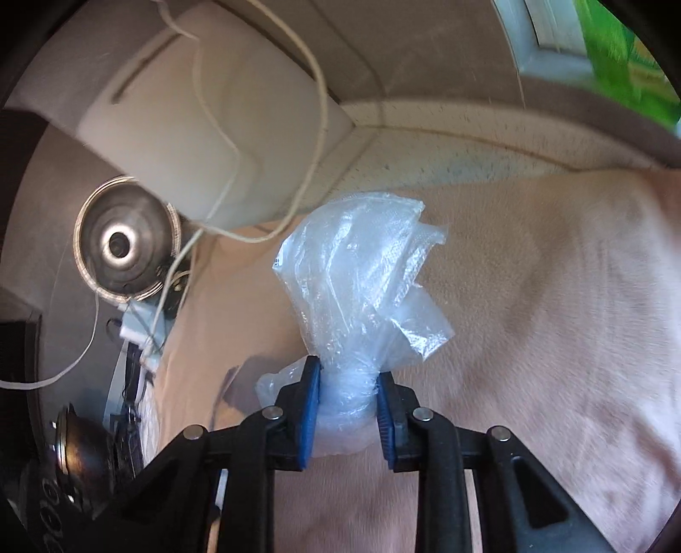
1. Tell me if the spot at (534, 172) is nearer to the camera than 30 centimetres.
Yes
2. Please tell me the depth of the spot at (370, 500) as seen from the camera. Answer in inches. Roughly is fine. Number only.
5
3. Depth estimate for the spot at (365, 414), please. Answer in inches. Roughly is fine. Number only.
4
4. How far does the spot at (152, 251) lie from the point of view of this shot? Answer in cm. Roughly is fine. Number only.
47
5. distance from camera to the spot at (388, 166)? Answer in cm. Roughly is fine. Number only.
28
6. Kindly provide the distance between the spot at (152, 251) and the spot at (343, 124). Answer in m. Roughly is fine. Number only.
0.48
